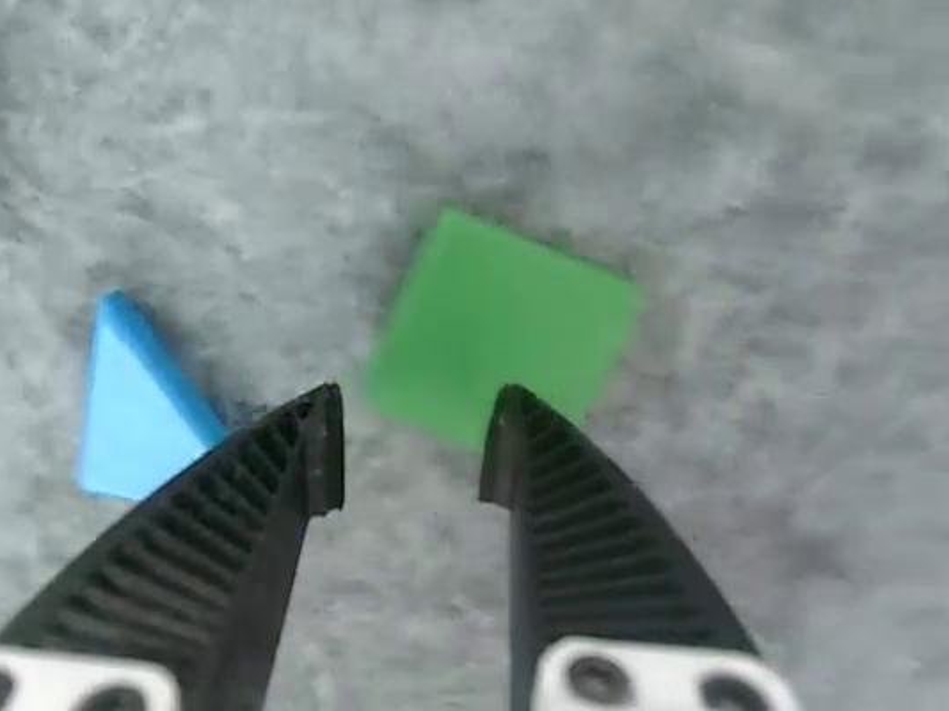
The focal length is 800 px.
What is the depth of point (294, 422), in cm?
11.9
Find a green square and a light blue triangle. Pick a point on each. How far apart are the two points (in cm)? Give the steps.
Green square: at (505, 324), depth ≈ 12.9 cm
Light blue triangle: at (135, 400), depth ≈ 13.2 cm
Offset across the image ≈ 6.2 cm
Depth offset = 13.2 - 12.9 = 0.3 cm
Distance = sqrt(offset across the image^2 + depth offset^2) = sqrt(6.2^2 + 0.3^2) = 6.2 cm
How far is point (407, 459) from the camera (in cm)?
14.6
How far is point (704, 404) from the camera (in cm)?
14.5
